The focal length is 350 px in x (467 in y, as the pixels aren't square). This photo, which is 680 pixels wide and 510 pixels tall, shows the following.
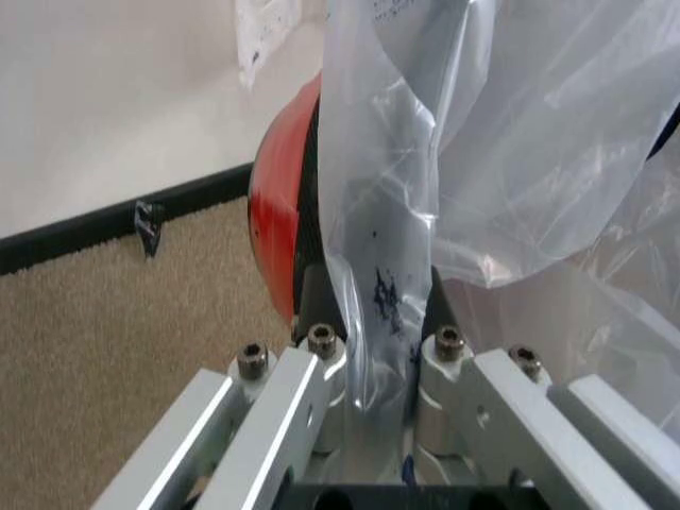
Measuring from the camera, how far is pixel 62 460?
39.7 centimetres

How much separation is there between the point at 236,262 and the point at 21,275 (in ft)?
0.927

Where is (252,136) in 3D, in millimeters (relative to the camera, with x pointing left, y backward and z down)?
(127, -507, -133)

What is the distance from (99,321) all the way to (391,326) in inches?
19.58

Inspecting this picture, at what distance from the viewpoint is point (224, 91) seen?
0.440 metres

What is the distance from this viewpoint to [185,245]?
0.525 meters

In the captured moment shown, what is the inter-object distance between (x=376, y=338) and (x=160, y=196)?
48.7cm

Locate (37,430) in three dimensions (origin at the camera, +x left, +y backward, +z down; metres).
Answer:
(0.357, -0.405, 0.153)

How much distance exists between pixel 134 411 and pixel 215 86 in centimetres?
32.0

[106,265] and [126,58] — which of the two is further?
[106,265]

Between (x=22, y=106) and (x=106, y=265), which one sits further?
(x=106, y=265)

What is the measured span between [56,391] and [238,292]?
0.236 meters

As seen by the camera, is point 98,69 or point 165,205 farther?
point 165,205

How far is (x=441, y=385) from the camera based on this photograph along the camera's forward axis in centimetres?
9.3

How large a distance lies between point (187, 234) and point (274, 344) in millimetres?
189

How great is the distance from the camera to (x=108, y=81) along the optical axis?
370 mm

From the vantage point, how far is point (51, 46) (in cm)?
32.7

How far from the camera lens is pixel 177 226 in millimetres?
532

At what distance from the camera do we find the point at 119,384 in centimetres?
43.8

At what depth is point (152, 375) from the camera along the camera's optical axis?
0.449m

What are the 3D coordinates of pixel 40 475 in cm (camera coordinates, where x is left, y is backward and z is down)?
(33.9, -39.0, 18.5)
